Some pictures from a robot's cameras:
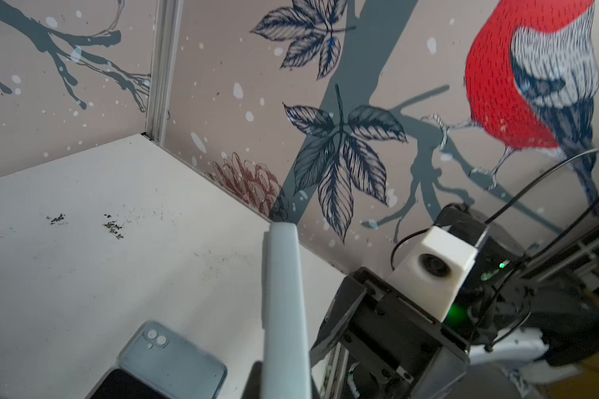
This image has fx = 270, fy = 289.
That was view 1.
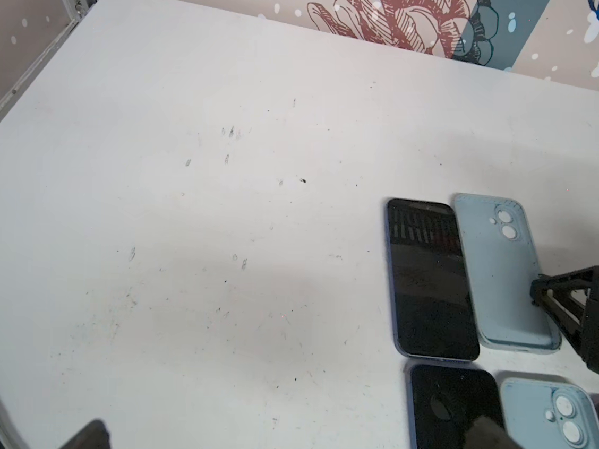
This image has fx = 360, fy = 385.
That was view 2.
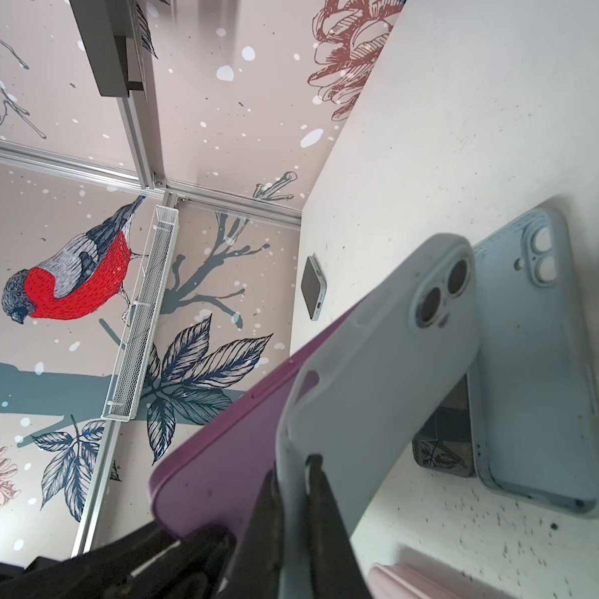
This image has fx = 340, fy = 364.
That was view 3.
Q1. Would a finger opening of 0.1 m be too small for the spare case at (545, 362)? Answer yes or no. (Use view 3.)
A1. No.

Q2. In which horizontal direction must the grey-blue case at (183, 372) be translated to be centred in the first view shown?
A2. right

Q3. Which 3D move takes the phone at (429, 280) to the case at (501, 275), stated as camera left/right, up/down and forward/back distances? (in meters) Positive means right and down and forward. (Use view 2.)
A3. 0.076, -0.002, 0.018

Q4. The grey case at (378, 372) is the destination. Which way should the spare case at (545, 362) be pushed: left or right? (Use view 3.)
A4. left

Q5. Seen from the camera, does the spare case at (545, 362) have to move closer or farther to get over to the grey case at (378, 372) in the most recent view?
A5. closer

